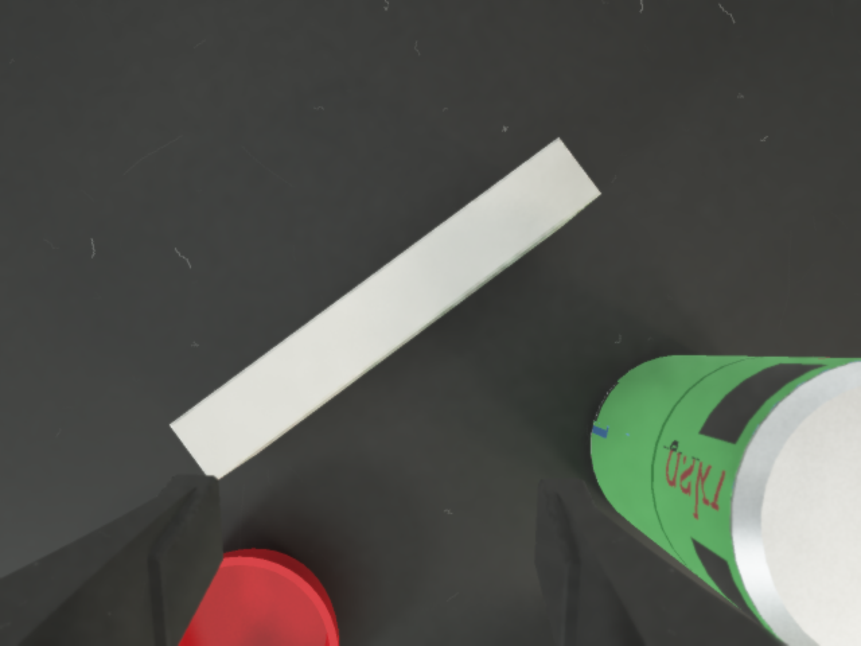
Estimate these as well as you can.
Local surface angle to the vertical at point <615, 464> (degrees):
0
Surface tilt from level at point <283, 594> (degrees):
0
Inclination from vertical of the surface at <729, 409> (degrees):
0
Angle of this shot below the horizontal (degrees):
87
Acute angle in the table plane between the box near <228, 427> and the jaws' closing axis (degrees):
37
